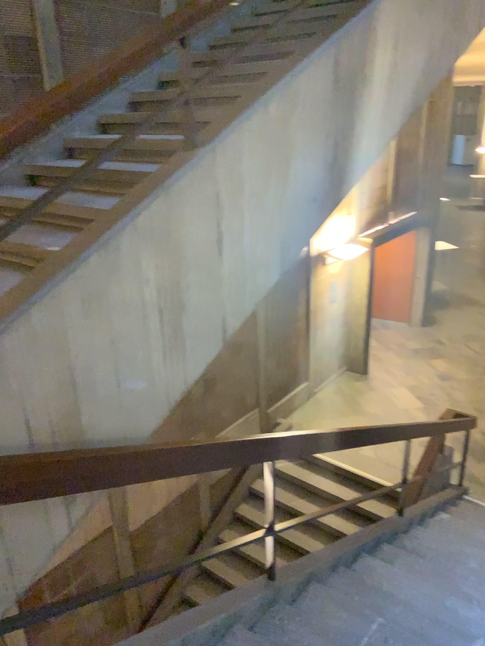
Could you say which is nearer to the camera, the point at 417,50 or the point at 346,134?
the point at 346,134

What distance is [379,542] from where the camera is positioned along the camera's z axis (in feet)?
12.1

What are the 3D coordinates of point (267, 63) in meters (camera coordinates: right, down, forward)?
(0.20, -1.88, 3.98)

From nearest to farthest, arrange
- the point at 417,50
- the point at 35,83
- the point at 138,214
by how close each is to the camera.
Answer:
the point at 138,214
the point at 417,50
the point at 35,83

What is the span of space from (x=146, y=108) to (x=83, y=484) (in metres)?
2.90

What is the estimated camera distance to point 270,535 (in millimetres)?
2541

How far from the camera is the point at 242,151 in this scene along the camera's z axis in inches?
83.0

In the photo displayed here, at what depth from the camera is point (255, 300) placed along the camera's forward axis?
2.44 metres

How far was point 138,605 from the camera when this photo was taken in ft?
6.72

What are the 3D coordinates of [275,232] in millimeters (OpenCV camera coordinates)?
(154, -380, 2432)

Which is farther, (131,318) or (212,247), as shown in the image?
(212,247)

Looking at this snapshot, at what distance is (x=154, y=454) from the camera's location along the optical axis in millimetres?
1801

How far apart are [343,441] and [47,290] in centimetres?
191

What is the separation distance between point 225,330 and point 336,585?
5.47 feet

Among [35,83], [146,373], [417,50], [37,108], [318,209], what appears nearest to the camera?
[37,108]

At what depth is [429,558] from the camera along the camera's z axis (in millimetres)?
3771

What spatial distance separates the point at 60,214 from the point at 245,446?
154cm

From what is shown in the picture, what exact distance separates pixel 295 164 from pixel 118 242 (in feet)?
3.68

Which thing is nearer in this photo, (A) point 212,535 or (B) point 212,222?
(B) point 212,222

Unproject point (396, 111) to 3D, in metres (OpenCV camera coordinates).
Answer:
(0.94, -1.25, 3.27)

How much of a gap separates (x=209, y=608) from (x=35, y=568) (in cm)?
91

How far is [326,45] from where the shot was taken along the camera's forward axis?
2.52 m

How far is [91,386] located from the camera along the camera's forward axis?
5.76 feet
